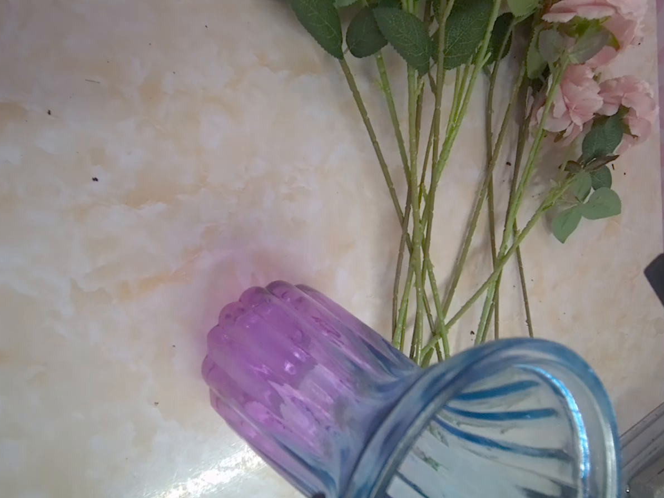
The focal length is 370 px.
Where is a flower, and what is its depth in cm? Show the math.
Location: (625, 92)
Endpoints: (614, 78), (644, 140)
Size in pixels = √((644 - 614)² + (140 - 78)²) = 69 px
Actual size ≈ 7.2 cm
Depth = focal length × actual size / size in pixels = 370 × 7.2 / 69 = 38.6 cm
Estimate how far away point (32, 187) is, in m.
0.218
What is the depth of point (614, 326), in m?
0.504
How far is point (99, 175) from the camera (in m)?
0.232
